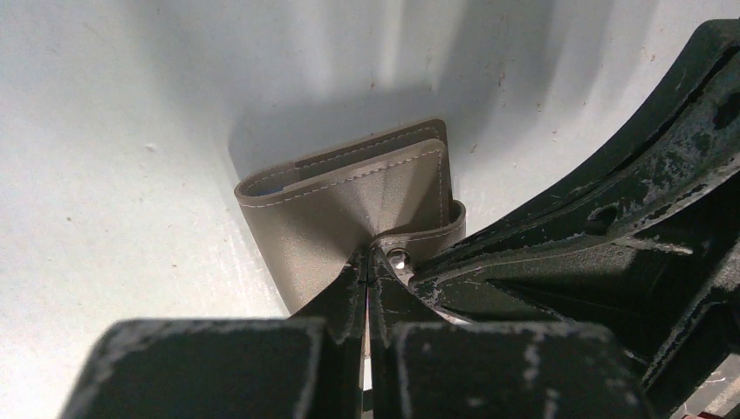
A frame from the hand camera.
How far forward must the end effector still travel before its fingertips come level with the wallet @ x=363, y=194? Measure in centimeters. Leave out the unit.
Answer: 0.8
